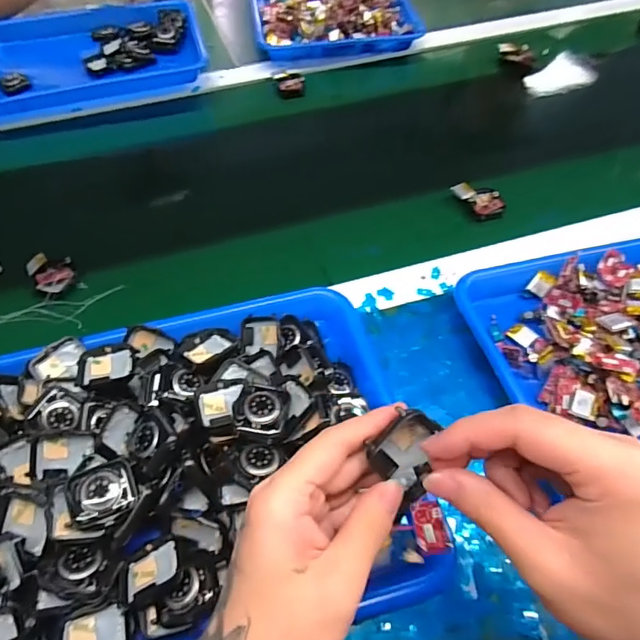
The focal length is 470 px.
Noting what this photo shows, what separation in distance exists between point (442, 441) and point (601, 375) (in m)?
0.229

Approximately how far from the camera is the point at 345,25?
0.683m

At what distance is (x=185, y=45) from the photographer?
68.6 centimetres

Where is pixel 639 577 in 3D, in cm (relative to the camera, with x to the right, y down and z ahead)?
(11.9, 9.7, 18.0)

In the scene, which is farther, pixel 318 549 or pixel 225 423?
pixel 225 423

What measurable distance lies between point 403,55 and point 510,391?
1.905ft

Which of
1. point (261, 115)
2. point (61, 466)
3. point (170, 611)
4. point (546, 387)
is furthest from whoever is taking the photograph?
point (261, 115)

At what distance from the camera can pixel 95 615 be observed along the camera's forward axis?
0.898 feet

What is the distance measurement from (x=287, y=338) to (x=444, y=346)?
144 mm

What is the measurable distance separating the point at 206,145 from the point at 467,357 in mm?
829

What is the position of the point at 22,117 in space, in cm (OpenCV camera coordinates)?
(-39.2, -26.5, 59.6)

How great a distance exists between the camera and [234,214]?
1.136m

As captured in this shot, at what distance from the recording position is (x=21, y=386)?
0.337m

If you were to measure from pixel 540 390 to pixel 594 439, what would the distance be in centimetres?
20.9

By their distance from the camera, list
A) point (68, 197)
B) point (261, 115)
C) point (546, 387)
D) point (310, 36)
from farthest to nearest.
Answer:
point (68, 197) > point (261, 115) > point (310, 36) > point (546, 387)

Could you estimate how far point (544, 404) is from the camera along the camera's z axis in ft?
1.262

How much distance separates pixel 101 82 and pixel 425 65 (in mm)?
473

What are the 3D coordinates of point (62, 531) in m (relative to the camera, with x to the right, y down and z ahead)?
(-0.160, 0.131, 0.269)

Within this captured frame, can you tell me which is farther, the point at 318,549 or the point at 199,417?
the point at 199,417

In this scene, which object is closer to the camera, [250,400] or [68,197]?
[250,400]

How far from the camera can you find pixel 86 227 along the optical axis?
1017 mm

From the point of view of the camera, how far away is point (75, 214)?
3.257 ft

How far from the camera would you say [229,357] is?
0.364 metres
